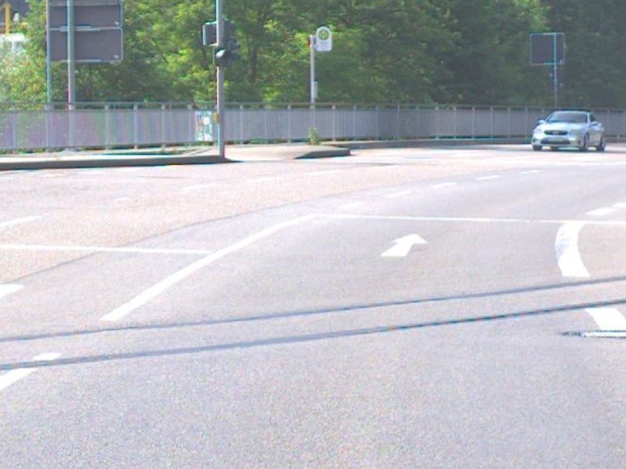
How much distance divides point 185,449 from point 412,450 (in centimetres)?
103

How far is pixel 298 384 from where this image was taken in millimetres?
17974

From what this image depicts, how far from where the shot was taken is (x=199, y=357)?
66.4 feet

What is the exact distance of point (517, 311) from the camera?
25519mm

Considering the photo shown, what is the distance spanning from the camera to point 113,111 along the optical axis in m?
78.7

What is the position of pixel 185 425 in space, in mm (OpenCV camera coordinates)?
(-619, 926, 15545)

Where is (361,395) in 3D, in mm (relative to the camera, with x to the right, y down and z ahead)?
(264, 871, 17349)

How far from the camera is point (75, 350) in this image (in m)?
20.4

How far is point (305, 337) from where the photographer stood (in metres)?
22.1

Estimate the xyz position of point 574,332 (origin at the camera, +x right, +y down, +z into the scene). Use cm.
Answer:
(190, 71, 2317)

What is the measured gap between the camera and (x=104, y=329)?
22.5m

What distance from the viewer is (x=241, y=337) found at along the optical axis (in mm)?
22120

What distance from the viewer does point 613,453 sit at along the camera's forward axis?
14542 mm
